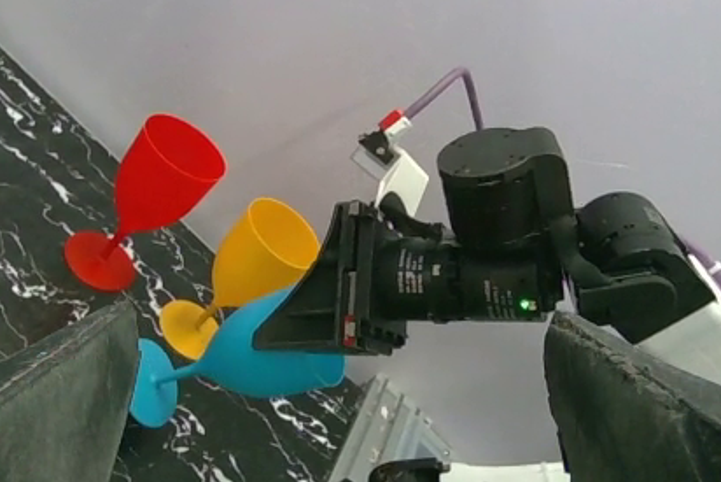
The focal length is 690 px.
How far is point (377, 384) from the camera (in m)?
0.871
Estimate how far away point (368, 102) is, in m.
0.749
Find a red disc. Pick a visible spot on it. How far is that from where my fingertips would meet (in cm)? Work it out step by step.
Where the fingertips would meet: pixel (337, 325), depth ~ 14.9 cm
Red disc: pixel (107, 272), depth ~ 68.2 cm
Ahead = object depth - fingertip depth = 68.2 - 14.9 = 53.3 cm
Right of the fingertips ~ -23.6 cm
Down from the fingertips ~ 1.6 cm
Total distance = sqrt(ahead**2 + right**2 + down**2) = sqrt(53.3**2 + (-23.6)**2 + 1.6**2) = 58.3 cm
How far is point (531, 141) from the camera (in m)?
0.382
